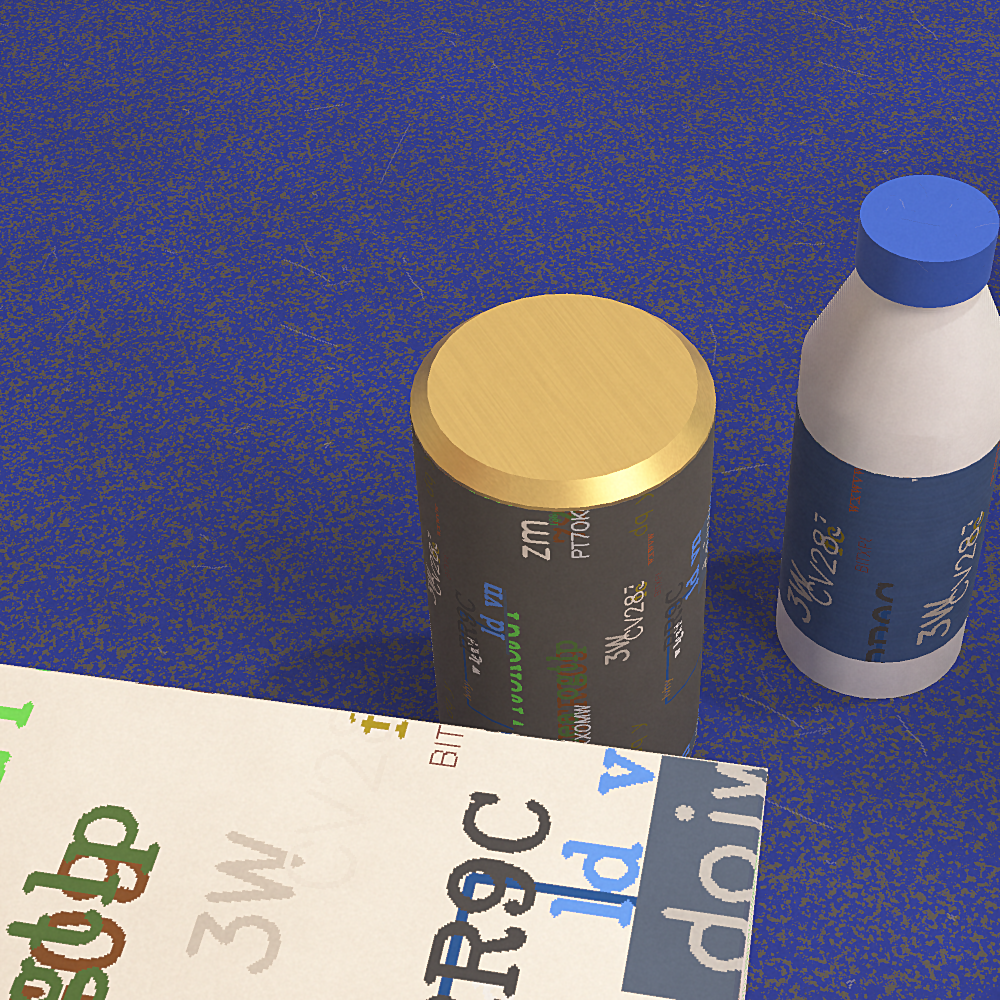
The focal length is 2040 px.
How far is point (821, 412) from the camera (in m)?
0.47
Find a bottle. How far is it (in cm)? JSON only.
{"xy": [895, 446], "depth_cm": 46.2}
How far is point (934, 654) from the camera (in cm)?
52.1
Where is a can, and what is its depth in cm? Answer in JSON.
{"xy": [566, 521], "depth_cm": 42.1}
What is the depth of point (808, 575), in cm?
50.9
